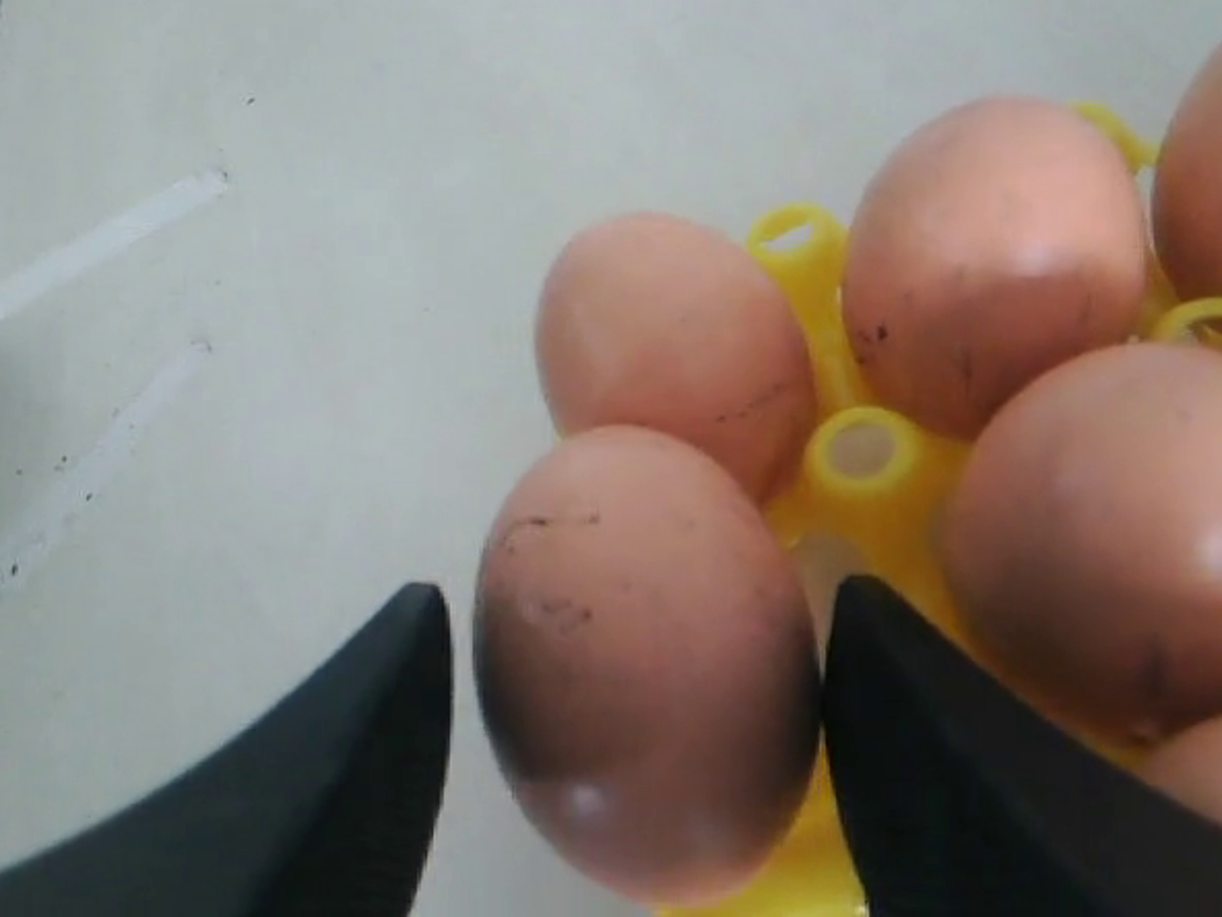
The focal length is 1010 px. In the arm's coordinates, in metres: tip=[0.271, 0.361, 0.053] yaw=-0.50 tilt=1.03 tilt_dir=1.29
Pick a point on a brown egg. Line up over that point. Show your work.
Brown egg: at (647, 692)
Going straight down, the gripper lands at: (644, 648)
Error right in the image ≈ 0.005 m
Error up in the image ≈ -0.011 m
Image right, in the arm's axes = (cos(yaw), sin(yaw)) = (cos(-0.50), sin(-0.50)) = (0.878, -0.479)
Image up, in the arm's axes = (-sin(yaw), cos(yaw)) = (0.479, 0.878)
Move = error right × image right + error up × image up = 0.005 × (0.878, -0.479) + (-0.011) × (0.479, 0.878) = (-0.001, -0.012) m
Goal = tip + move = (0.271, 0.361) + (-0.001, -0.012) = (0.270, 0.349) m
Distance to move = √((-0.001)² + (-0.012)²) = 0.012 m
Lined up before moving (within 0.02 m)? 0.012 < 0.02, so yes
